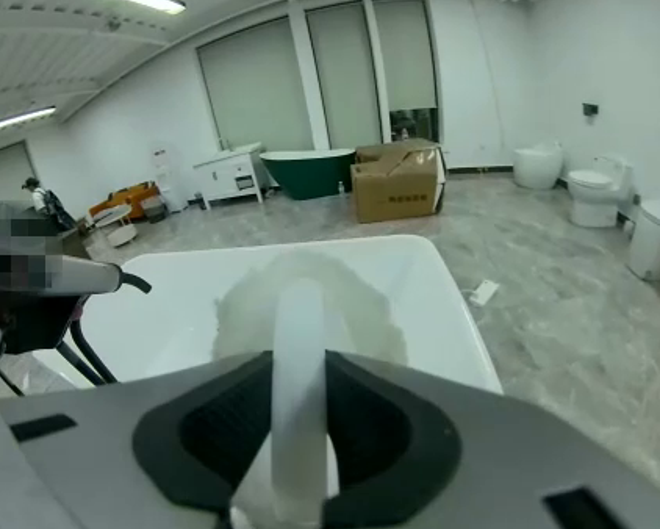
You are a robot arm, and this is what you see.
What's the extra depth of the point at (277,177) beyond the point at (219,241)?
0.56 meters.
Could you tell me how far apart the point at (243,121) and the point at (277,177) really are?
1.30 meters.
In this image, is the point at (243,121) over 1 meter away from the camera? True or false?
True.
